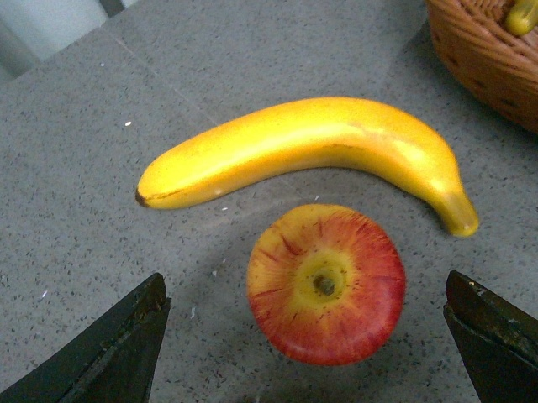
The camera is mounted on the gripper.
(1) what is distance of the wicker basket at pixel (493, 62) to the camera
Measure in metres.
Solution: Somewhere near 0.168m.
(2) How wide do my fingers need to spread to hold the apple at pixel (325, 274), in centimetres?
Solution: The apple at pixel (325, 274): about 6.1cm.
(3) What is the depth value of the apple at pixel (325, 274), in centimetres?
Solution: 13.3cm or so.
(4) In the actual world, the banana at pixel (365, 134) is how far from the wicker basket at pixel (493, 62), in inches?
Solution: It's about 2.8in.
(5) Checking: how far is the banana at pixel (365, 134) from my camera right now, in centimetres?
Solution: 18.3cm from the camera.
